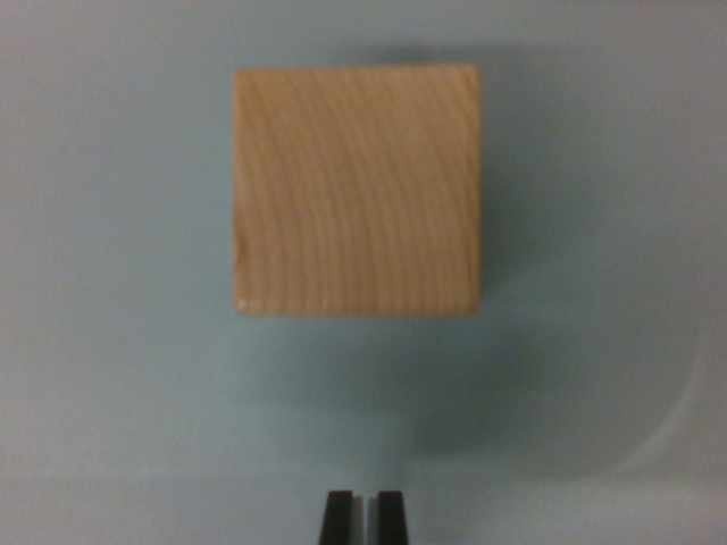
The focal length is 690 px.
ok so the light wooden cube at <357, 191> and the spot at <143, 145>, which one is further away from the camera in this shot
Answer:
The spot at <143, 145>.
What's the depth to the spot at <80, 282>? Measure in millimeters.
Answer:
167 millimeters.
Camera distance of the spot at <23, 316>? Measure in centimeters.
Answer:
16.7 centimeters.
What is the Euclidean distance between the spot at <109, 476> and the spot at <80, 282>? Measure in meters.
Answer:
0.047 meters.
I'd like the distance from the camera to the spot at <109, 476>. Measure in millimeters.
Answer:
166 millimeters.
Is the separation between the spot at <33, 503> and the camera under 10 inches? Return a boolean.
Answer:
True
